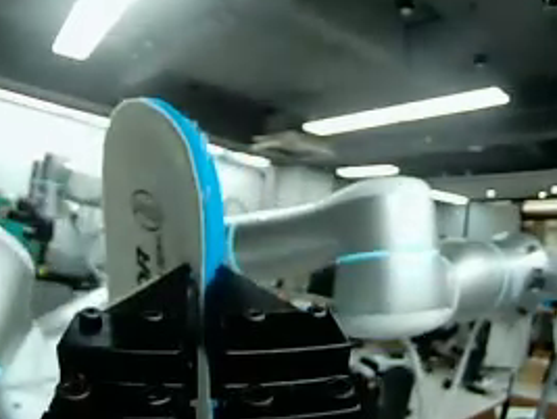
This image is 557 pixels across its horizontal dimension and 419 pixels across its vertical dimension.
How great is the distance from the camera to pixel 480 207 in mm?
5706

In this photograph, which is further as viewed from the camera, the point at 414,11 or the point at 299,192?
the point at 299,192

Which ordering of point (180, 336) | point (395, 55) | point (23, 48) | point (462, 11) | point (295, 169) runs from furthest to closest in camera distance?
point (295, 169)
point (23, 48)
point (395, 55)
point (462, 11)
point (180, 336)

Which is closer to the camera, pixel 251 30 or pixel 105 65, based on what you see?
pixel 251 30

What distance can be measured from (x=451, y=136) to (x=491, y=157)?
81.0cm

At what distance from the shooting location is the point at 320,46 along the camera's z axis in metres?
3.716

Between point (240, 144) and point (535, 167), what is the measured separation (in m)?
4.058

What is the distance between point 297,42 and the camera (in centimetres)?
369.1

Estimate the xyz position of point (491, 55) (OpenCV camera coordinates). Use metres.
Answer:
(2.041, -1.313, 3.605)

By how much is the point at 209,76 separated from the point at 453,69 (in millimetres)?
2561

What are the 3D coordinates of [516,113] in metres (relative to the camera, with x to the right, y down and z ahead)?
(2.875, -0.976, 4.639)

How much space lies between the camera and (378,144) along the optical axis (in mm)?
5576

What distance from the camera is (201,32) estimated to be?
10.966 feet

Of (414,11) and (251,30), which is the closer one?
(414,11)

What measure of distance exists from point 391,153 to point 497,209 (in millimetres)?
1749

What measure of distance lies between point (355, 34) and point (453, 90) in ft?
4.036

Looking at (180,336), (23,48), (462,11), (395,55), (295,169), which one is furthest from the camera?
(295,169)

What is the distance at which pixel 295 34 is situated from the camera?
354.9 centimetres

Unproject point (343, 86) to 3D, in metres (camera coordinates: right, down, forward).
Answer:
(0.690, -1.246, 4.414)

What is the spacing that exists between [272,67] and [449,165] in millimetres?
2960

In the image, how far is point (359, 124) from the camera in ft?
14.054

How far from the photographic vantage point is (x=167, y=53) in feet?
12.334

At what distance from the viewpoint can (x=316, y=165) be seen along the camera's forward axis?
5924 millimetres
